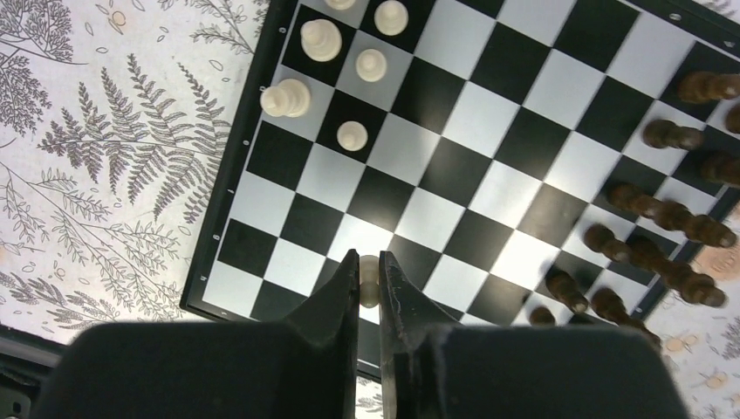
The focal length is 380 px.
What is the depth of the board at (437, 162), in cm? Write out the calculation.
Physical span: about 26.8 cm
Endpoints: (222, 162), (696, 162)
Span in pixels = 696 - 222 = 474 px
Depth = focal length * physical span / span in pixels = 380 * 26.8 / 474 = 21.5 cm
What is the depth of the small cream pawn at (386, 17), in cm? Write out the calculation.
Physical span: about 1.6 cm
Endpoints: (374, 17), (407, 17)
Span in pixels = 407 - 374 = 33 px
Depth = focal length * physical span / span in pixels = 380 * 1.6 / 33 = 18.4 cm
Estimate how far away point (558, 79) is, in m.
0.197
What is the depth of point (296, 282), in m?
0.241
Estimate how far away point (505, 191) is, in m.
0.217
